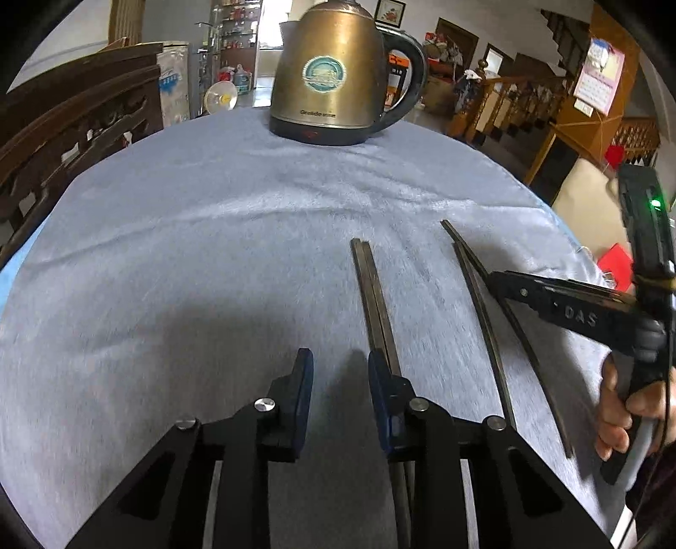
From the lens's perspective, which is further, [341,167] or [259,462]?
[341,167]

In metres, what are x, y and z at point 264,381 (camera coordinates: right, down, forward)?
(-0.036, 0.046, 0.121)

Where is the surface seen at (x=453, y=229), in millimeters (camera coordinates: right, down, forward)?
(112, -58, 228)

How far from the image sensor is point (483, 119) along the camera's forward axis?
86.52 inches

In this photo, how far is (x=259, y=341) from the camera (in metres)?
0.13

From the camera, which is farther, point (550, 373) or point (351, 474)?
point (550, 373)

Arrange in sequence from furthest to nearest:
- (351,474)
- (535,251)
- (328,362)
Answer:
(535,251), (328,362), (351,474)

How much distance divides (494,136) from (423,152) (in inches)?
124.91

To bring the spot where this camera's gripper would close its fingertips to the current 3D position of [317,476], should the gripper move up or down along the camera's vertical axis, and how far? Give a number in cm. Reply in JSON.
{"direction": "down", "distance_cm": 5.1}

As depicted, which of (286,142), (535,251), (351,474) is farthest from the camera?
(286,142)

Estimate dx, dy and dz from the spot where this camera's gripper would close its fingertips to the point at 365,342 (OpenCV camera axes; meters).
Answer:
(0.016, -0.005, 0.013)

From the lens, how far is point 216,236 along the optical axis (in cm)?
17.3

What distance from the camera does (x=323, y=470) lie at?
99 millimetres

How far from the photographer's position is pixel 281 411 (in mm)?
78

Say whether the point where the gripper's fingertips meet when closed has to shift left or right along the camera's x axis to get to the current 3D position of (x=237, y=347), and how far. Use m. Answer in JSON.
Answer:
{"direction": "left", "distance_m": 0.053}

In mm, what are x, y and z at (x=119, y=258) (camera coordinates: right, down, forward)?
(-166, -24, 145)

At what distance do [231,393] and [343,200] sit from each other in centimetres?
18.0

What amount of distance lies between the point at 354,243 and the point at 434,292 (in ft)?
0.23

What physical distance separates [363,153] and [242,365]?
0.29 metres

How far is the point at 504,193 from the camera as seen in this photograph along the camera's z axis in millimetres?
332

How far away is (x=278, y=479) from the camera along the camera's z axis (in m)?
0.09

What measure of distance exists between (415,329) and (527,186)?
2408 mm

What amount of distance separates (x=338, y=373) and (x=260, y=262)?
87 mm

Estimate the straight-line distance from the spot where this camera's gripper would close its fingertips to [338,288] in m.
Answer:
0.05

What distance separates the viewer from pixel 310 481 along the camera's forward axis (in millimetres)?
95

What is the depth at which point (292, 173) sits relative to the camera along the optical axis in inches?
9.47

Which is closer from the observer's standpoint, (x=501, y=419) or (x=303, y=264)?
(x=501, y=419)
